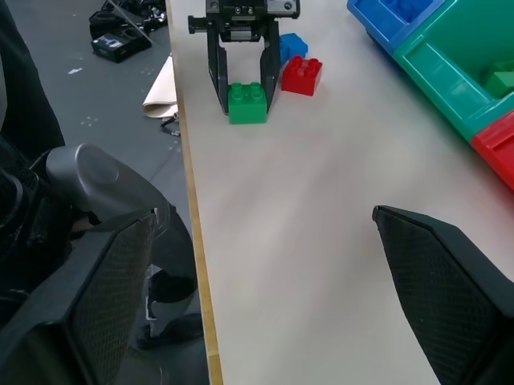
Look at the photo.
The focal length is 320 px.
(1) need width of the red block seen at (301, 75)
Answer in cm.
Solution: About 3.4 centimetres across.
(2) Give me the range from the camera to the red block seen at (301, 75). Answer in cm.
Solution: It's 28.7 centimetres away.
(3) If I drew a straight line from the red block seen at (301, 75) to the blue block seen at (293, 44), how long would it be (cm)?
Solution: Just about 6.6 centimetres.
